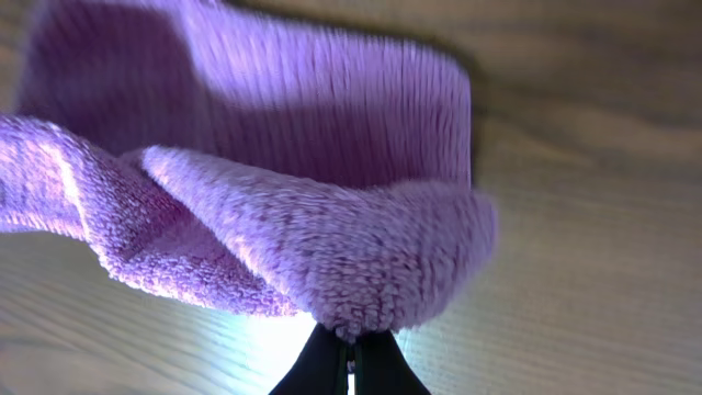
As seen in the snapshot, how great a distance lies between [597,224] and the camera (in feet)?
0.517

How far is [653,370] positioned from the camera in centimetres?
16.0

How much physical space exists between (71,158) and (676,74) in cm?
24.2

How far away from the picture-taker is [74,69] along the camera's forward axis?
20.0 cm

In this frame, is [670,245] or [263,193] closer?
[263,193]

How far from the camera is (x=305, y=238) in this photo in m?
0.094

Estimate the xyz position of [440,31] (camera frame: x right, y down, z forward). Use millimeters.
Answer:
(43, -76, 163)

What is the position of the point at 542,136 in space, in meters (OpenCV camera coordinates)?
(0.087, -0.026, 0.159)

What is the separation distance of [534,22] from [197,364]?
0.261 meters

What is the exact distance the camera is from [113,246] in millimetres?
131

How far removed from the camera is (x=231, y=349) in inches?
8.42

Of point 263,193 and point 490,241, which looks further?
point 490,241

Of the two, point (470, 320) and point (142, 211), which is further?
point (470, 320)

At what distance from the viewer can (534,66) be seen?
0.156 metres

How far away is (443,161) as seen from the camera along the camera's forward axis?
0.548 feet

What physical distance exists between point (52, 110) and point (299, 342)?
0.193 meters

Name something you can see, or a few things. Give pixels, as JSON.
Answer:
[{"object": "cloth", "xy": [284, 175]}]

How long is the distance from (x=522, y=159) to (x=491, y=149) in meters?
0.014
